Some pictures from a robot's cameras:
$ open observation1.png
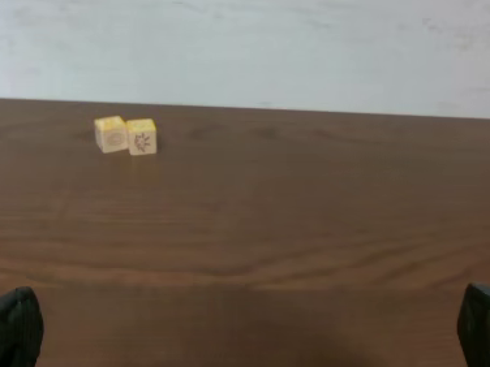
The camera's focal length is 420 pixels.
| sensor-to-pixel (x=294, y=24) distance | 54.4 cm |
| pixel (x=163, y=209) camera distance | 39.4 cm |
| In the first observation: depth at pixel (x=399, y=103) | 61.5 cm |
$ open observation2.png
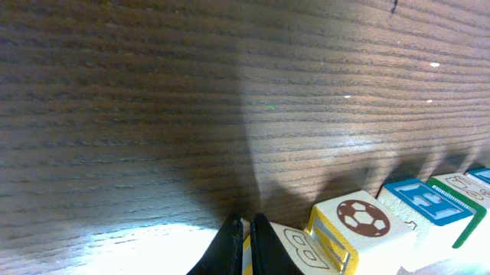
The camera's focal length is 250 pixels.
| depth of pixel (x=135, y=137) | 6.5 cm |
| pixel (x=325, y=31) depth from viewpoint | 7.3 cm |
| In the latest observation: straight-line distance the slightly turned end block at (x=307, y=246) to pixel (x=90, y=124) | 8.9 cm |
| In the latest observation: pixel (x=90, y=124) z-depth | 5.9 cm |
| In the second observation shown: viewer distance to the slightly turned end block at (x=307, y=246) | 10.1 cm |
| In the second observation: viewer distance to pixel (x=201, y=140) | 7.4 cm |
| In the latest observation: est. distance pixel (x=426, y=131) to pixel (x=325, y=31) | 8.7 cm |
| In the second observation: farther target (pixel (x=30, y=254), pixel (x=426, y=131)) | pixel (x=426, y=131) |
